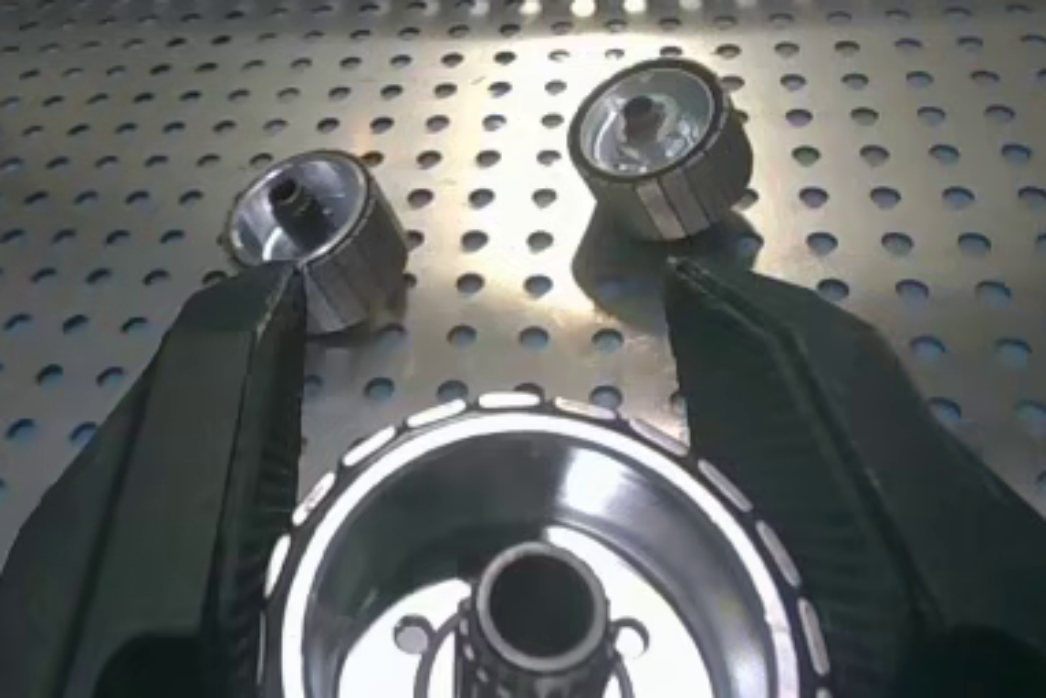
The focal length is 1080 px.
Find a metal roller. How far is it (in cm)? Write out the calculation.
Location: (658, 138)
Opposite edges: (616, 75), (711, 225)
Size in pixels = sqrt((711 - 616)^2 + (225 - 75)^2) = 178 px
True size: about 3.9 cm
Depth = focal length * true size / size in pixels = 1080 * 3.9 / 178 = 23.7 cm
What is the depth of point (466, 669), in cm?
6.9
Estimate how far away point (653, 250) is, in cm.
23.3
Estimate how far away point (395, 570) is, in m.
0.07
